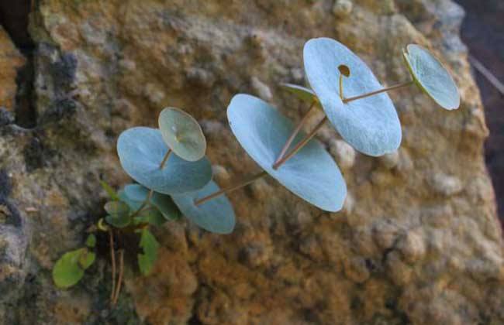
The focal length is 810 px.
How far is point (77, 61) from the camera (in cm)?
47.4
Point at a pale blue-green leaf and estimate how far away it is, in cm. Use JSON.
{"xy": [269, 144], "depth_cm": 41.8}
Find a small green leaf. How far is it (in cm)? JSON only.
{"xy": [155, 200], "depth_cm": 42.7}
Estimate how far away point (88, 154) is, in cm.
46.6
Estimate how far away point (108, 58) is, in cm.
48.4
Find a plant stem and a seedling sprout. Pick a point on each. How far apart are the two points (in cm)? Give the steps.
Plant stem: pixel (112, 264), depth ≈ 44.5 cm
Seedling sprout: pixel (264, 140), depth ≈ 41.5 cm
Offset across the image ≈ 10.7 cm
Depth offset = 44.5 − 41.5 = 3.0 cm
Total distance = √(offset across the image² + depth offset²) = √(10.7² + 3.0²) = 11.1 cm
